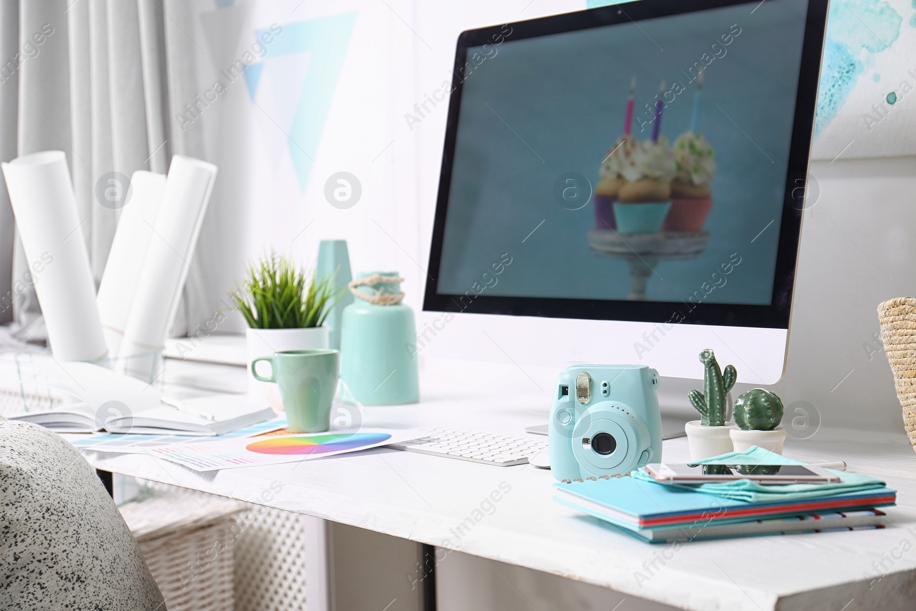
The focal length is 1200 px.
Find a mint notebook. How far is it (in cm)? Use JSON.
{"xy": [694, 505], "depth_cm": 80.1}
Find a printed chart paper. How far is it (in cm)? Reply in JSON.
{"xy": [275, 448], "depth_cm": 109.1}
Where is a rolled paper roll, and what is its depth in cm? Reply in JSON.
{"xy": [166, 265], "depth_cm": 152.9}
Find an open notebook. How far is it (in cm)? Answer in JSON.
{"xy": [155, 417], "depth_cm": 120.9}
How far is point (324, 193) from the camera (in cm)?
183.3
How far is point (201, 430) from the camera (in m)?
1.179
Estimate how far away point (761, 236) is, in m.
1.090
